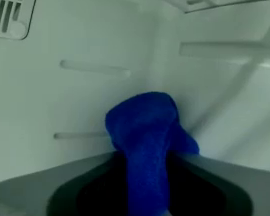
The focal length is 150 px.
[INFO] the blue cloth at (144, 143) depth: 9 centimetres.
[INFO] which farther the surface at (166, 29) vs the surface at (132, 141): The surface at (166, 29).
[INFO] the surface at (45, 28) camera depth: 9 centimetres.
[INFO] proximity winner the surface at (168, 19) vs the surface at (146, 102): The surface at (146, 102).
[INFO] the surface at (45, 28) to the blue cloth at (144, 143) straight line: 10 centimetres.
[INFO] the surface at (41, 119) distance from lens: 11 centimetres.
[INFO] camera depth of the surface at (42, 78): 10 centimetres.
